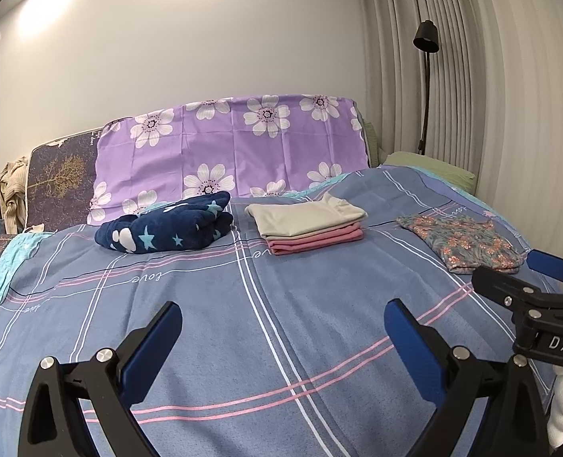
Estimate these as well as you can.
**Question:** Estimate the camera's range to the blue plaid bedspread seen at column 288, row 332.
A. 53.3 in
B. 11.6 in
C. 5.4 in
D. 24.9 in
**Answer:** B

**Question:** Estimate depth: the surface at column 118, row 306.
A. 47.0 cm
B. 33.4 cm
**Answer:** B

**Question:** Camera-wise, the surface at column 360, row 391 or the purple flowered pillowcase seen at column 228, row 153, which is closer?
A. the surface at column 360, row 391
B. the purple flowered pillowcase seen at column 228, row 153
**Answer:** A

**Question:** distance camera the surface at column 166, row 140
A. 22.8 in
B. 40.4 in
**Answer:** B

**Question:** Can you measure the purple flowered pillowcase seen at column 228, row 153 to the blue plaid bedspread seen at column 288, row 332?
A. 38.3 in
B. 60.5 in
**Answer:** A

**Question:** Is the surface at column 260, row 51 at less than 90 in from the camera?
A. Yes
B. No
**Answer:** A

